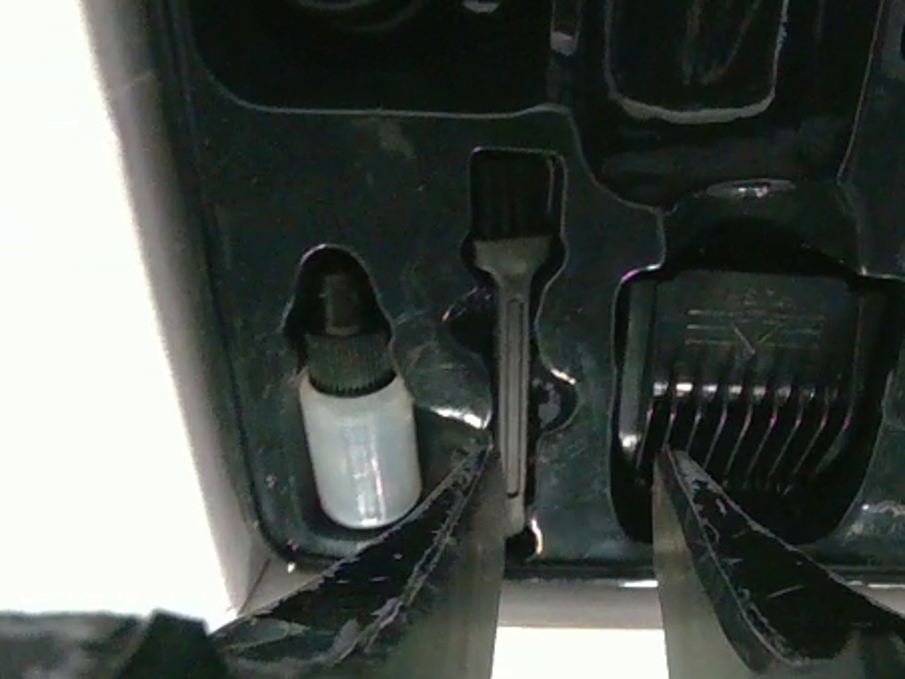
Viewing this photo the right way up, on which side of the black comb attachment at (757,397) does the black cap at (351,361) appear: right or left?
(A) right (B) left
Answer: B
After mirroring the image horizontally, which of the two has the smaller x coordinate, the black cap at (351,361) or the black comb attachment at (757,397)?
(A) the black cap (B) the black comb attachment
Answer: B
